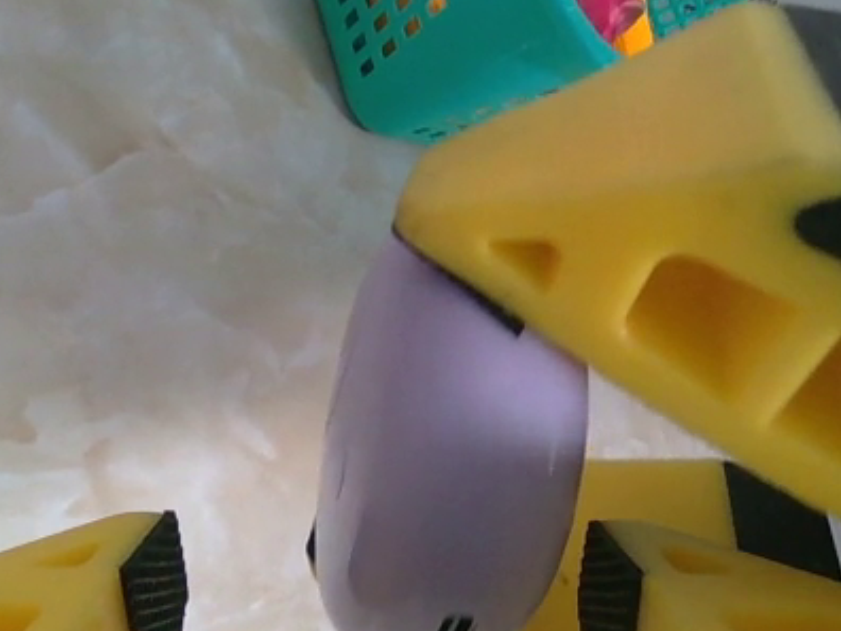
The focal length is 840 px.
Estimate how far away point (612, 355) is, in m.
0.069
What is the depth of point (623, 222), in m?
0.064
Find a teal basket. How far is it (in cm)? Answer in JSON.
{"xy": [455, 22], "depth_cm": 27.2}
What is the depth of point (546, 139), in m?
0.077
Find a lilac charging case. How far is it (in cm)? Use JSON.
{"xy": [459, 415], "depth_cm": 7.1}
